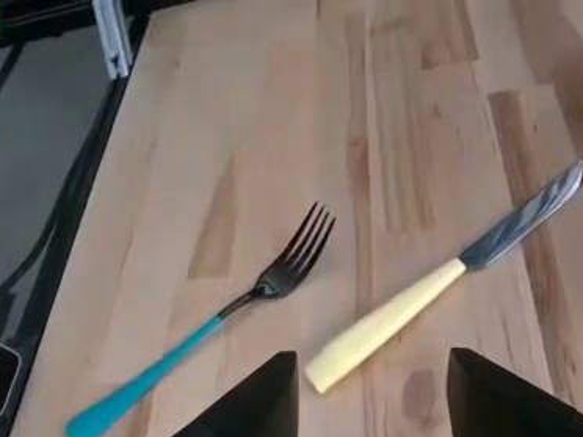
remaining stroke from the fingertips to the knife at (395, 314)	16.2 cm
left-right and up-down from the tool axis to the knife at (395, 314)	right: 3.0 cm / down: 5.8 cm
